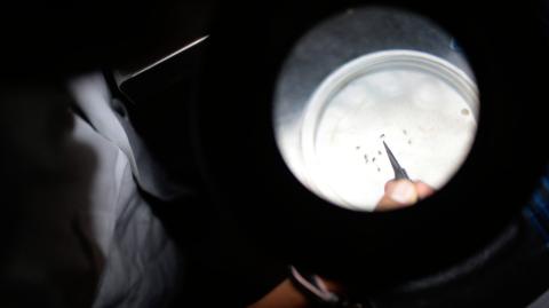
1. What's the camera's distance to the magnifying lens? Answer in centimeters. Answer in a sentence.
The magnifying lens sits about 41.1 cm away.
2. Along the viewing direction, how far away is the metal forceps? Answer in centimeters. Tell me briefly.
Roughly 38.4 cm from the viewpoint.
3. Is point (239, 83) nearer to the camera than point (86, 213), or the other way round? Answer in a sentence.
Point (239, 83) is closest.
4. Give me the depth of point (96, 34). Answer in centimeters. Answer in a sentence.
I'd say 38.1 cm.
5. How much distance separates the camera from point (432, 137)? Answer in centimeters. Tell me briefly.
Around 39.5 cm.
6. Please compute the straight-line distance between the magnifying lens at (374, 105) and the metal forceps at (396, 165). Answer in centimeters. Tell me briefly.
About 4.3 cm apart.
